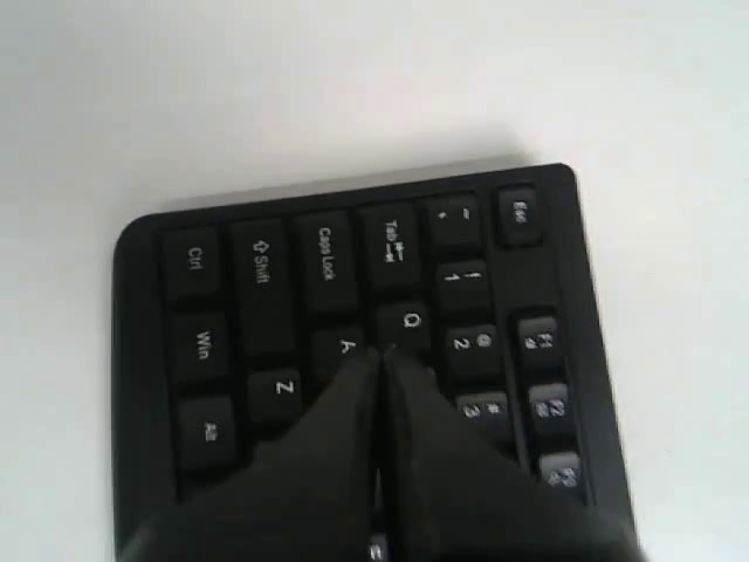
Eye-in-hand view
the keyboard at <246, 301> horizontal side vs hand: left
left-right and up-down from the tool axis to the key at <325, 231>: 1.5cm to the left, then 2.1cm up
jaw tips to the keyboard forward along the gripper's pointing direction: 5.1cm
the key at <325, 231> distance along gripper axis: 6.1cm
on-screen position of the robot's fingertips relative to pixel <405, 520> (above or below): above
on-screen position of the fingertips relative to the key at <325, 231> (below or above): below
